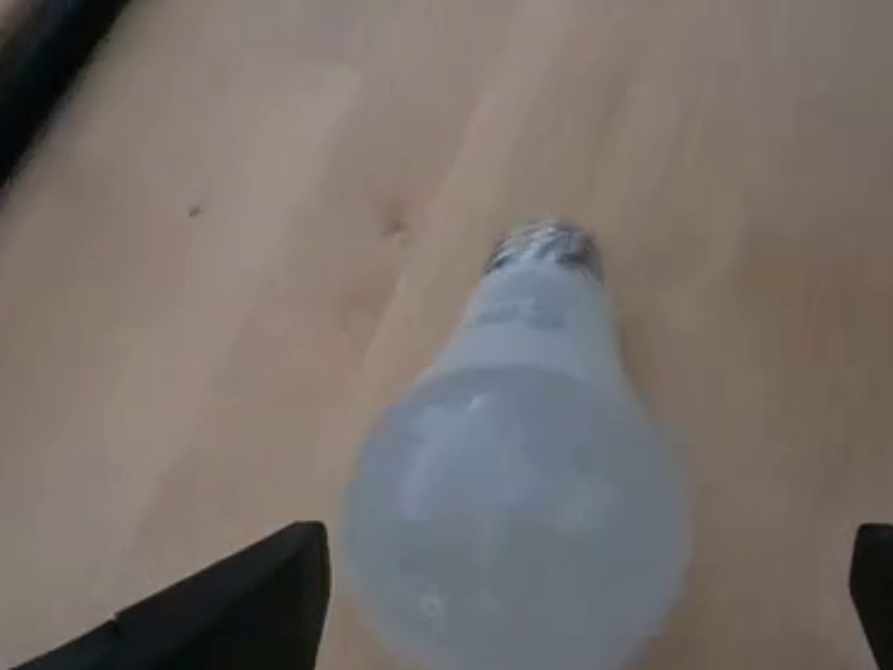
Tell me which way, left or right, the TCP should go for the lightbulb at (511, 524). left
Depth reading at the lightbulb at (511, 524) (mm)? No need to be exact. 117 mm
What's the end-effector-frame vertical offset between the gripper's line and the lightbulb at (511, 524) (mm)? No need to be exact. up by 1 mm
